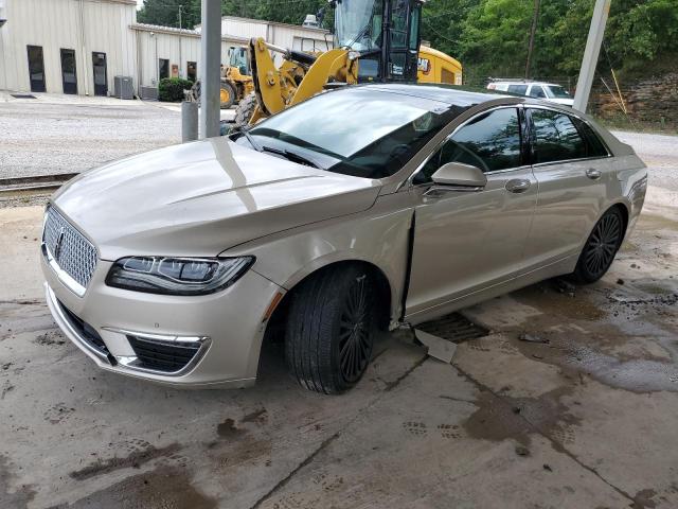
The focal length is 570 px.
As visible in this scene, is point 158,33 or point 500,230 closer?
point 500,230

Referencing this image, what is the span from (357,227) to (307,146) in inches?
36.4

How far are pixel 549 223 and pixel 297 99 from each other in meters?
6.58

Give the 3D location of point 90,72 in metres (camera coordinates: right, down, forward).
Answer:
(-12.24, -8.95, 28.23)

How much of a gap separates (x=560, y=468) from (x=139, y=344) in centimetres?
200

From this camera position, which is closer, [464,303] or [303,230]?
[303,230]

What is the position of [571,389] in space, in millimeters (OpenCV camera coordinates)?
(1364, 792, 3361)

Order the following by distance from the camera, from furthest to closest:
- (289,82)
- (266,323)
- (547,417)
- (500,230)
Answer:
(289,82) > (500,230) > (547,417) > (266,323)

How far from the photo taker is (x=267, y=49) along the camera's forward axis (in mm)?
10320

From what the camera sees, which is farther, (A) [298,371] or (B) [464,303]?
(B) [464,303]

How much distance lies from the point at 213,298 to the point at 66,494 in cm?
97

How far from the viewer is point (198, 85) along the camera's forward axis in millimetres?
20438

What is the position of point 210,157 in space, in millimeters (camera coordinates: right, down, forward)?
(-766, -577, 3412)

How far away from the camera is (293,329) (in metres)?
2.78

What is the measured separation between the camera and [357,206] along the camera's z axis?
2.87 metres

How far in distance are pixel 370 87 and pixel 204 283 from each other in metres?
2.34

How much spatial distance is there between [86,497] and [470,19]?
40.5 metres

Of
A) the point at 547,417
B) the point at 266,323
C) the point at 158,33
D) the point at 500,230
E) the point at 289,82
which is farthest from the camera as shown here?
the point at 158,33

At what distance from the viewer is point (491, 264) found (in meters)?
3.72

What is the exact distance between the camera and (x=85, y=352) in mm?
2668

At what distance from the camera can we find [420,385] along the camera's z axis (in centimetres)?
325

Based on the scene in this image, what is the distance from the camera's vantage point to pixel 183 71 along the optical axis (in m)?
31.5

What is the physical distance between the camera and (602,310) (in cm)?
458
